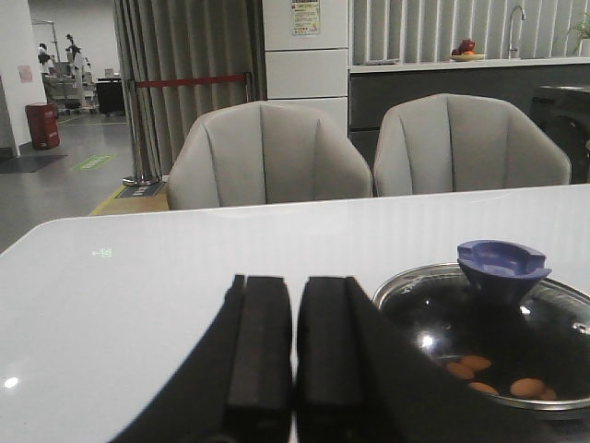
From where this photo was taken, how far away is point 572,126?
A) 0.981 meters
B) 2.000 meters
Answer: B) 2.000 meters
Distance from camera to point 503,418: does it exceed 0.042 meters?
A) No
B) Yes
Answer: B) Yes
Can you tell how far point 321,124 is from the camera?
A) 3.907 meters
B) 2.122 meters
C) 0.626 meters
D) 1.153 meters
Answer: D) 1.153 meters
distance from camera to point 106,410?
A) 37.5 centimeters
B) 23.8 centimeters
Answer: A) 37.5 centimeters
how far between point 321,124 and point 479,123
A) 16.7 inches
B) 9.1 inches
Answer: A) 16.7 inches
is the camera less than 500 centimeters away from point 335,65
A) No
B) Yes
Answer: B) Yes
